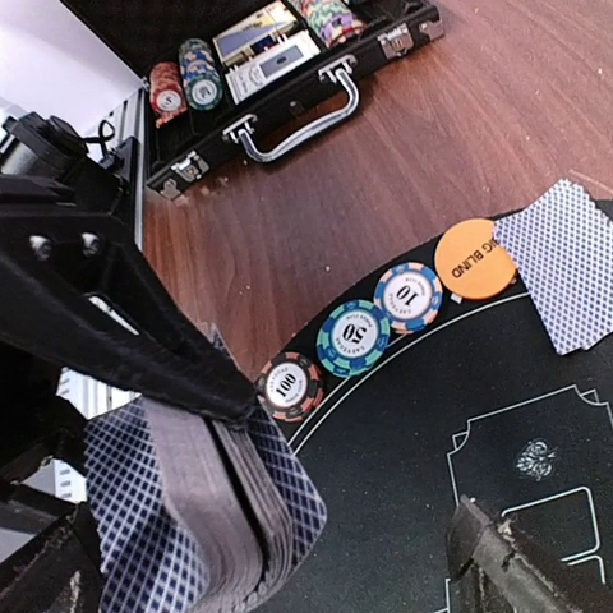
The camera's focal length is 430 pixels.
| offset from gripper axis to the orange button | 110 mm to the right, then 17 mm up |
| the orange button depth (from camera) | 220 mm |
